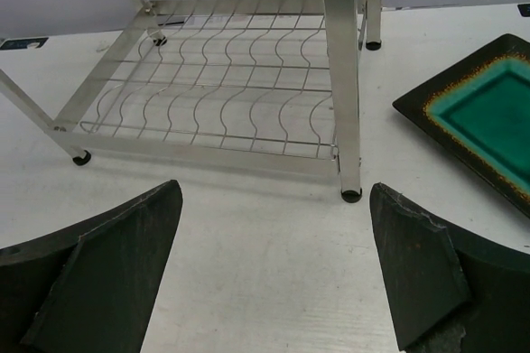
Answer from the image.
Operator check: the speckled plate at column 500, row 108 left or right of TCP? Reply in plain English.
Compared with the jaws, the speckled plate at column 500, row 108 is off to the right.

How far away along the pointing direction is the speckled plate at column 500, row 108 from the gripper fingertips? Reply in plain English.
The speckled plate at column 500, row 108 lies ahead of the gripper tips, along the gripper axis, by 22.5 centimetres.

